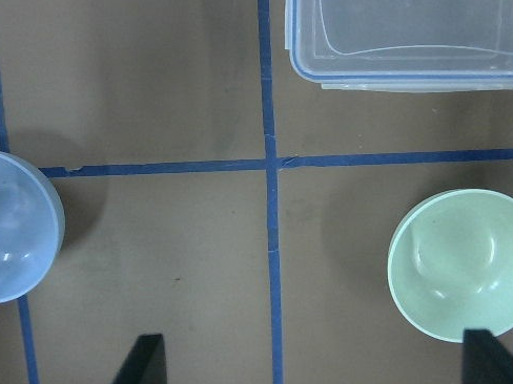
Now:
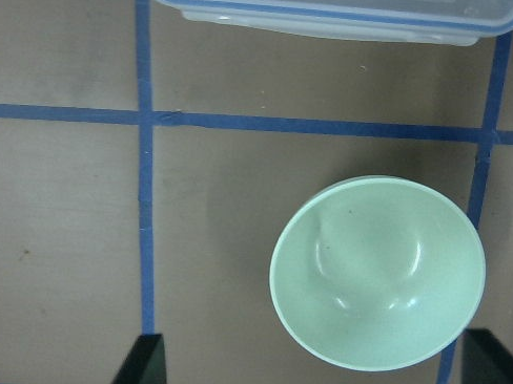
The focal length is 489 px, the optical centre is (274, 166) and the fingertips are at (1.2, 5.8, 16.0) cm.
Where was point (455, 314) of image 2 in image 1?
out of view
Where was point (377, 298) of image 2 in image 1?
[464, 287]
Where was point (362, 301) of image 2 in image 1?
[453, 290]
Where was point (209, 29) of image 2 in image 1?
[317, 94]
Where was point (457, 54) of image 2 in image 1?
[503, 94]
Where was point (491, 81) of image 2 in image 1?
out of view
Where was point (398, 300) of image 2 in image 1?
[482, 286]
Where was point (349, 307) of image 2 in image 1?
[445, 296]
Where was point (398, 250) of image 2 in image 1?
[477, 247]
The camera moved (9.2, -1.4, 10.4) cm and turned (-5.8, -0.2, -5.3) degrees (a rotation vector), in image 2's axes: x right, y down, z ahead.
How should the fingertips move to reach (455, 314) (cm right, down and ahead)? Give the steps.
Match in image 1: out of view, so can't triangulate
Depth by eye ≈ 31.9 cm
Right of the camera = (x − centre x) × depth ÷ focal length = (455 − 274) × 31.9 ÷ 489 = 11.8 cm
Down from the camera = (y − centre y) × depth ÷ focal length = (314 − 166) × 31.9 ÷ 489 = 9.7 cm
Offset = (right, down, depth) − fingertips = (11.8, 9.7, 31.9) − (1.2, 5.8, 16.0) = (10.6, 3.9, 15.9) cm
Between the fingers? no
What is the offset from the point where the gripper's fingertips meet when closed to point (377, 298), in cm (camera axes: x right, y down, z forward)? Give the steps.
Match in image 1: (464, 287)
Lens distortion: small
Without the rotation = (464, 287) rotated by (5.8, 0.2, 5.3) degrees = (452, 252)
Shift in x = 452 − 377 = 75 px
Pixels from centre = 452 − 274 = 178 px
Depth = (focal length × move right − pixels from centre × move ahead) ÷ shift = (489 × 9.2 − 178 × 10.4) ÷ 75 = (4498.8 − 1851.2) ÷ 75 = 2647.6 ÷ 75 = 35.3 cm
Right of the camera = (x − centre x) × depth ÷ focal length = (377 − 274) × 35.3 ÷ 489 = 7.4 cm
Down from the camera = (y − centre y) × depth ÷ focal length = (298 − 166) × 35.3 ÷ 489 = 9.5 cm
Offset = (right, down, depth) − fingertips = (7.4, 9.5, 35.3) − (1.2, 5.8, 16.0) = (6.2, 3.7, 19.3) cm
Between the fingers? no
